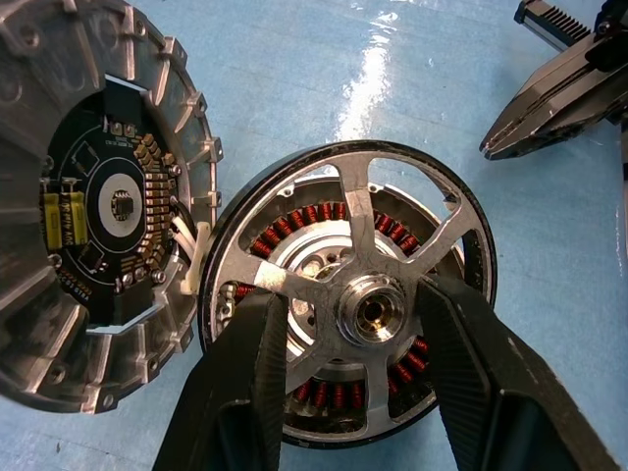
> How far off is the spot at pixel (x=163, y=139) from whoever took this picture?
11.5 centimeters
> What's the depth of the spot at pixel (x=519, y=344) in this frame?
7.0 centimeters
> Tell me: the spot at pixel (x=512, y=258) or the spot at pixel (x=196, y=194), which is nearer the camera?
the spot at pixel (x=196, y=194)
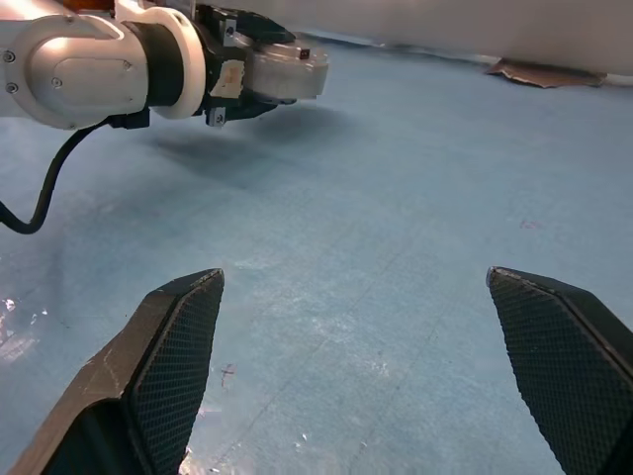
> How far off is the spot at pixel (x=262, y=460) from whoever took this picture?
13.2 centimeters
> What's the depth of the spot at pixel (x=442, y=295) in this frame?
18.9 centimeters
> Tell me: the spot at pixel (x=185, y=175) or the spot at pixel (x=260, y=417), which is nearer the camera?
the spot at pixel (x=260, y=417)
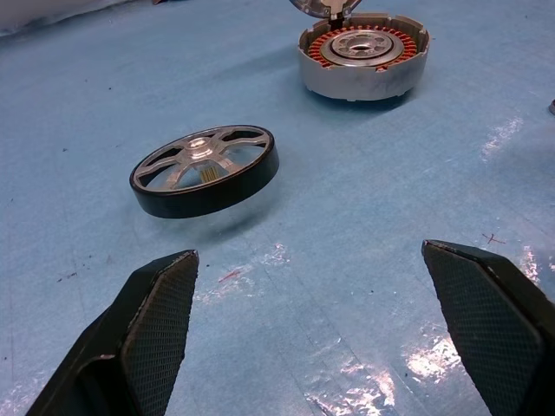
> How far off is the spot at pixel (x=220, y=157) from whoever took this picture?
19.1 centimeters
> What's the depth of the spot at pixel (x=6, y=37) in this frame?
41.8 centimeters
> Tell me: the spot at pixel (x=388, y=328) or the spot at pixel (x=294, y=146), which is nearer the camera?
the spot at pixel (x=388, y=328)
